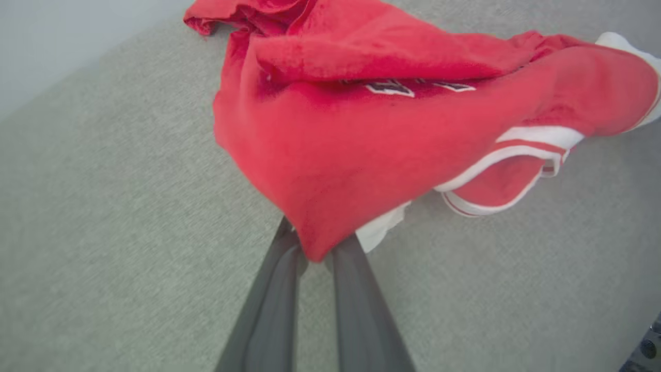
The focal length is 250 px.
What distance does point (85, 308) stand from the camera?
16.2 centimetres

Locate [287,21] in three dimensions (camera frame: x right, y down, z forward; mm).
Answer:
(-33, -127, 200)

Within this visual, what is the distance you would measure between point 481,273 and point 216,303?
177 mm

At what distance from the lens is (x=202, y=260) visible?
16.9cm

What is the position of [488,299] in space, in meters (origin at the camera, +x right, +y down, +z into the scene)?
(0.108, 0.081, 0.164)

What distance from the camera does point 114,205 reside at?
0.186 meters

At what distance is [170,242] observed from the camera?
0.174 m

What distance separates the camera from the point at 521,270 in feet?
0.555

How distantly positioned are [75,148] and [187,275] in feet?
0.524

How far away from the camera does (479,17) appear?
23.6 centimetres

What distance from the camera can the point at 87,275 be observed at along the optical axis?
169 mm

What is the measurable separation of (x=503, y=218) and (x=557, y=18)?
0.739ft

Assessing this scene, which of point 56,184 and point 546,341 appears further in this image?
point 56,184

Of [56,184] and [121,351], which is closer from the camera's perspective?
[121,351]

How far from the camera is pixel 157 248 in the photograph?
0.568ft

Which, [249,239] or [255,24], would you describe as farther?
[255,24]

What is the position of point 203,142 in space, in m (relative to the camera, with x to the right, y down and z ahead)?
(-0.100, -0.029, 0.200)

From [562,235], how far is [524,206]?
0.035 meters

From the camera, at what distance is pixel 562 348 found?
158 millimetres

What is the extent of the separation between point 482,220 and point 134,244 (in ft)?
0.813

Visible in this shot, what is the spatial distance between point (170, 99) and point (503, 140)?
0.816 feet
